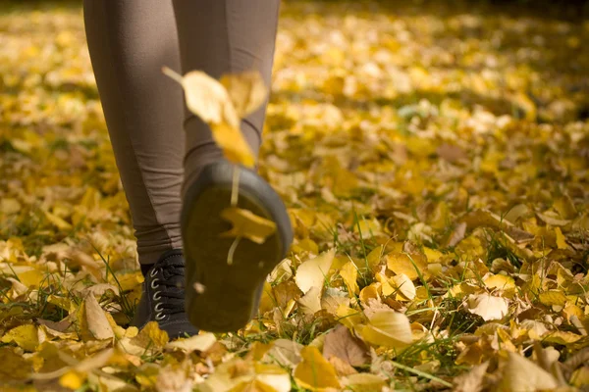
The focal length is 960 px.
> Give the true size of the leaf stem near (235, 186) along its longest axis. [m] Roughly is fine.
About 0.03 m, I think.
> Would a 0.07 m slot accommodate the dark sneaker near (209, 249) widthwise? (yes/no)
No
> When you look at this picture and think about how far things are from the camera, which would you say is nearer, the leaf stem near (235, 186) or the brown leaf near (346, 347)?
Looks like the leaf stem.
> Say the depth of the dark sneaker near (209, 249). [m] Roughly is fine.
Close to 0.82 m.
